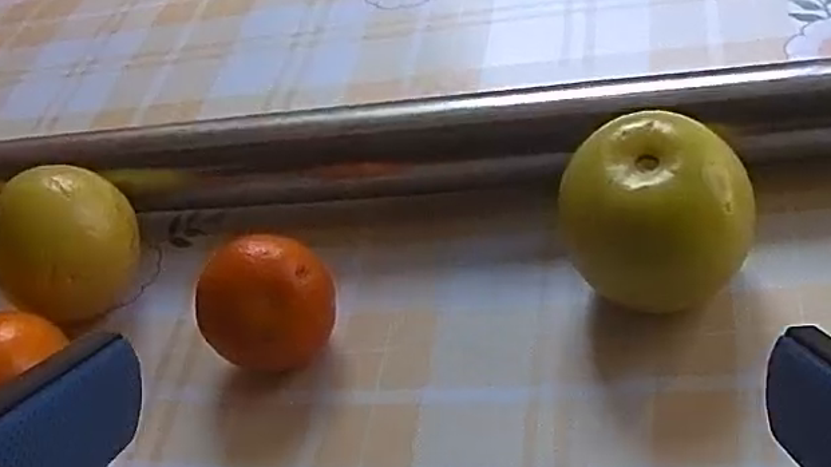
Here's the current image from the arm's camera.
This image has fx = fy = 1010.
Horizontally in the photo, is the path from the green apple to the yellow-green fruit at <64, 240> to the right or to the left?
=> Left.
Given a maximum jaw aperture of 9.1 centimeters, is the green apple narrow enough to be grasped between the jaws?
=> Yep.
